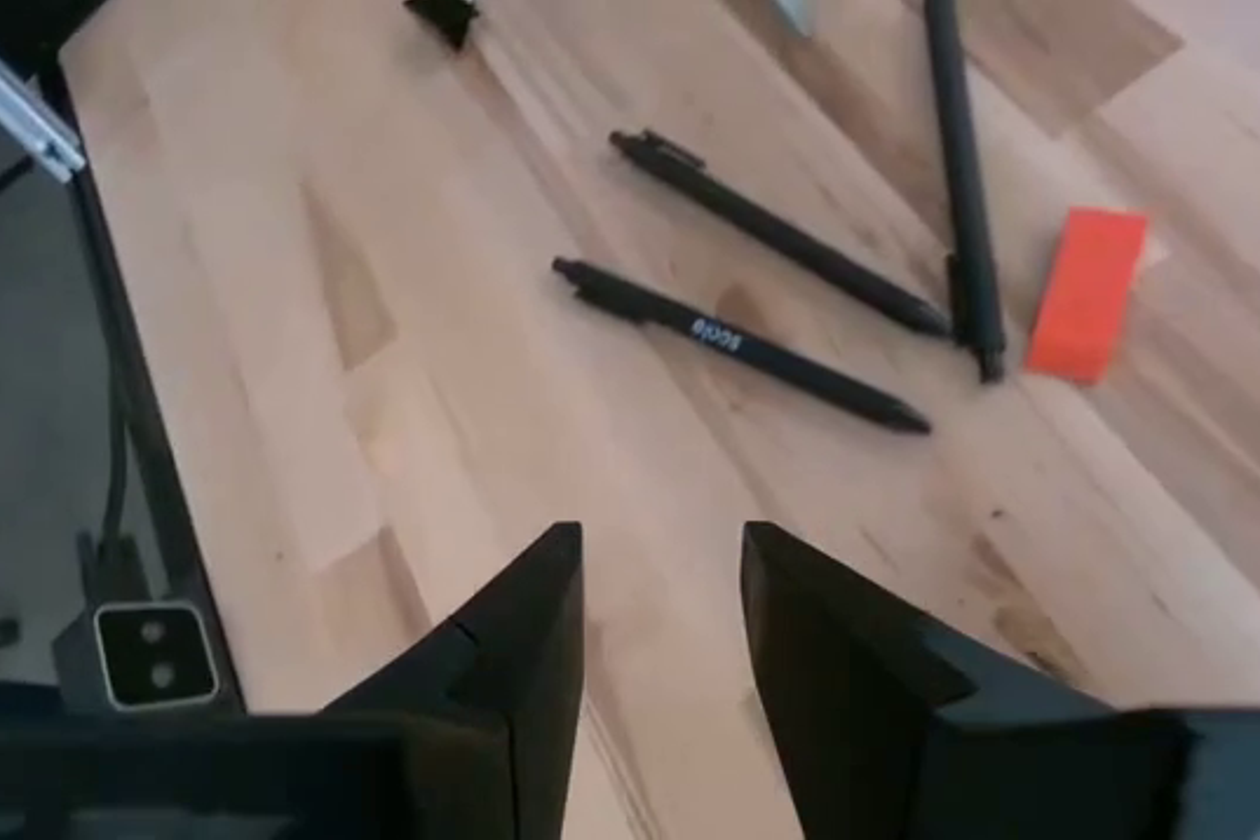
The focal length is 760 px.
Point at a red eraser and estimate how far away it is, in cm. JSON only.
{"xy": [1082, 294], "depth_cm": 20.6}
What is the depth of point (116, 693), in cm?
26.4
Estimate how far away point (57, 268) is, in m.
1.91
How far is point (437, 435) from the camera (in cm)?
29.5
